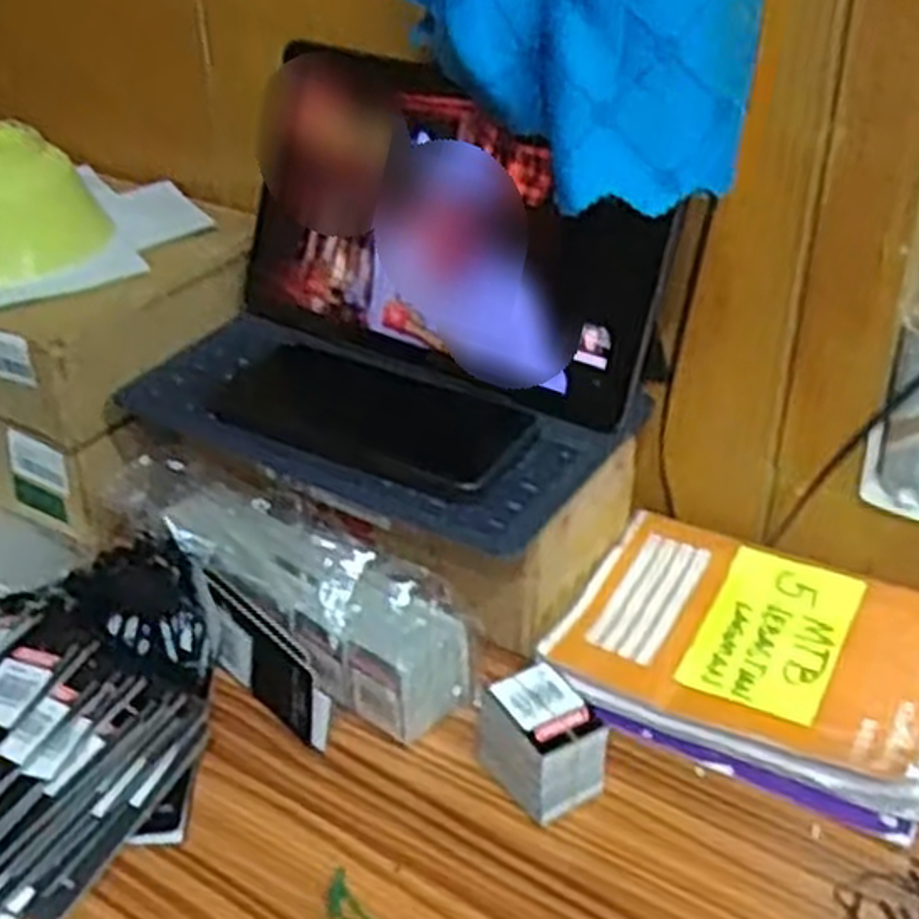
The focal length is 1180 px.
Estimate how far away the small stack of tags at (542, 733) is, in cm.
57.2
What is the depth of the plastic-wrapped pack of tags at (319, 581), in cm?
66.0
